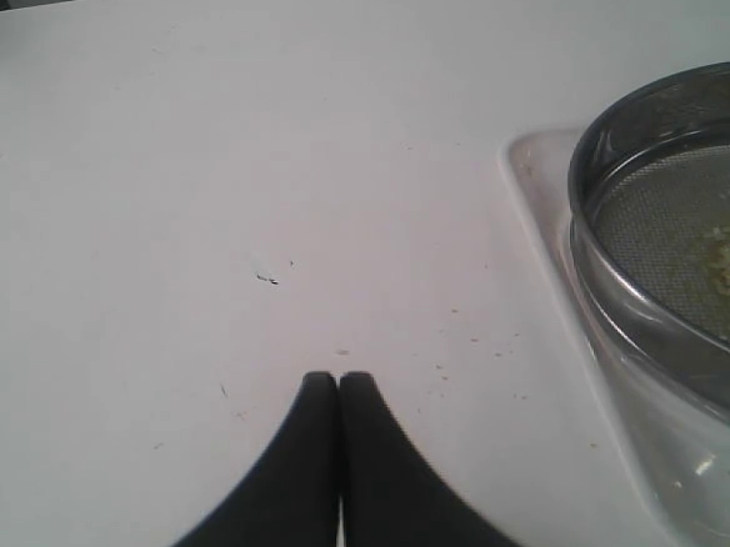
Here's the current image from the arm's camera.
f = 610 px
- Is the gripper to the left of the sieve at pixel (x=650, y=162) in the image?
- yep
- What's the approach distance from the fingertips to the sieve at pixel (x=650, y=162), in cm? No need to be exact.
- Looking down the gripper's axis, the fingertips are behind the sieve at pixel (x=650, y=162) by 23 cm.
